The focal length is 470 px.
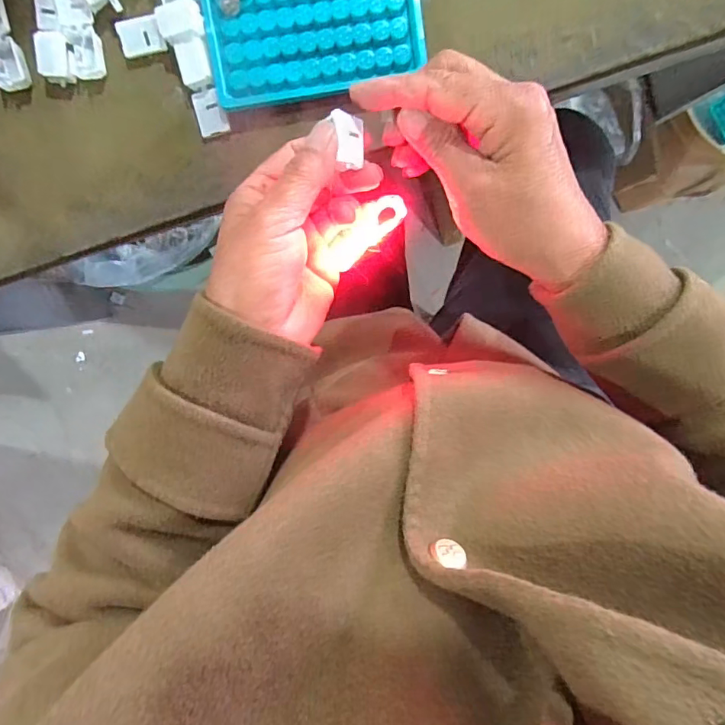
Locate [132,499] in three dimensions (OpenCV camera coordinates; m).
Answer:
(-0.118, 0.070, 0.243)

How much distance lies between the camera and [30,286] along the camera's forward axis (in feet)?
2.609

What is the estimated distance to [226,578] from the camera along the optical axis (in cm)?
17.0

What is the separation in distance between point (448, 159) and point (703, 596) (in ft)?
0.674

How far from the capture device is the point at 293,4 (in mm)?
287

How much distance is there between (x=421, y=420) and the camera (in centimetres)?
22.1

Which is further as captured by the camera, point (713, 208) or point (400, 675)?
point (713, 208)

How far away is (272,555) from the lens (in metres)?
0.179

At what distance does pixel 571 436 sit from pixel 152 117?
1.045 ft

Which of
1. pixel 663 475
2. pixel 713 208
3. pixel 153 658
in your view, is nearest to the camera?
pixel 153 658

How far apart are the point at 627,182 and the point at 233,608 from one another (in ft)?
2.678

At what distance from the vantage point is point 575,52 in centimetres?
30.0

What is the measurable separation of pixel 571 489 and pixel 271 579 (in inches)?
4.92

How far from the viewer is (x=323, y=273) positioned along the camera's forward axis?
0.288 m

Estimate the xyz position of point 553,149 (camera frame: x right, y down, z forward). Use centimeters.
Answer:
(8.8, -9.7, 21.6)

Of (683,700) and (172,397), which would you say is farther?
(172,397)

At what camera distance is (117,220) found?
1.017 feet

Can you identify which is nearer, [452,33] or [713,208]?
[452,33]

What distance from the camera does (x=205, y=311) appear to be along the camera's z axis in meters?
0.227

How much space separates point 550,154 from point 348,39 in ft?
0.526

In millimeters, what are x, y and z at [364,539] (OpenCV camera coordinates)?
(1, 76, 203)

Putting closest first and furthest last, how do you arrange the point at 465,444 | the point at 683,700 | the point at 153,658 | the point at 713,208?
the point at 683,700, the point at 153,658, the point at 465,444, the point at 713,208

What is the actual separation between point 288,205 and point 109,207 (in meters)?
0.154
